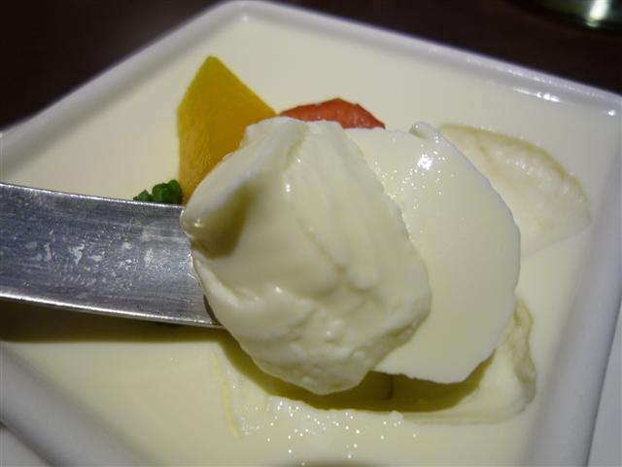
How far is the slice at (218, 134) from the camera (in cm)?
12.2
